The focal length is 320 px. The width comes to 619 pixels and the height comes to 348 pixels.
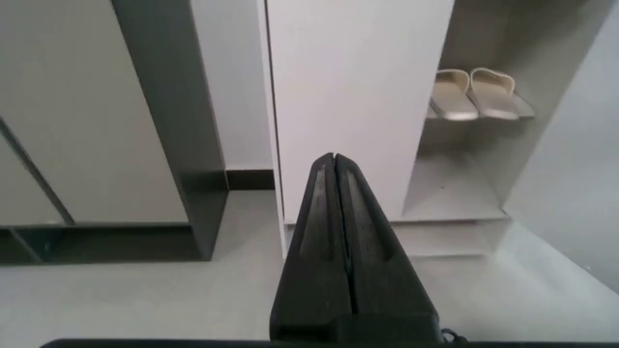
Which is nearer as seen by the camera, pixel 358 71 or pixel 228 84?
pixel 358 71

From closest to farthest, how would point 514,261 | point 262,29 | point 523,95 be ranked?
point 262,29, point 523,95, point 514,261

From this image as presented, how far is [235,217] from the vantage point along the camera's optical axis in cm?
93.4

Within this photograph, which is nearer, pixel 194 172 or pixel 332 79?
pixel 332 79

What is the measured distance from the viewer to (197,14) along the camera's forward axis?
0.724 meters

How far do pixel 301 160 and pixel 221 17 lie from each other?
39.1 centimetres

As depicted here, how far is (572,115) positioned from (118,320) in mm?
989

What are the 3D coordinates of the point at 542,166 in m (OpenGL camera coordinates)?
(0.460, 0.024, -0.626)

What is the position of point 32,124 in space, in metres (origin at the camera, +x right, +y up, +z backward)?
(-0.477, 0.096, -0.565)

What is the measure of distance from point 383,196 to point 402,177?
0.195ft

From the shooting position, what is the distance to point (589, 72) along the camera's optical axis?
0.513 metres

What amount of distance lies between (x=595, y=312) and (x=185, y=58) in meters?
1.066

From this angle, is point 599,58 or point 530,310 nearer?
point 599,58

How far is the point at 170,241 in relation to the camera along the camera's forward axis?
82.0 cm

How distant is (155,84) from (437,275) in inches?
29.28

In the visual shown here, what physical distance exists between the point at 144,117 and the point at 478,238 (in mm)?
800

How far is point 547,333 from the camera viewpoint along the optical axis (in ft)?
2.270

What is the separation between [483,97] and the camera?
2.136 feet

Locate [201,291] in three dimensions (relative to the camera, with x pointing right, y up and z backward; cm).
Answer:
(-24.9, -26.7, -76.7)

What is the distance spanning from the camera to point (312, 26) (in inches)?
18.47

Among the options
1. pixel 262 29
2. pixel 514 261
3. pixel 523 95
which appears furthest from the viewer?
pixel 514 261

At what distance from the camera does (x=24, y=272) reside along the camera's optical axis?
81.3 centimetres

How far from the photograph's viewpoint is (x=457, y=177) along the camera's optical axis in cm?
81.9
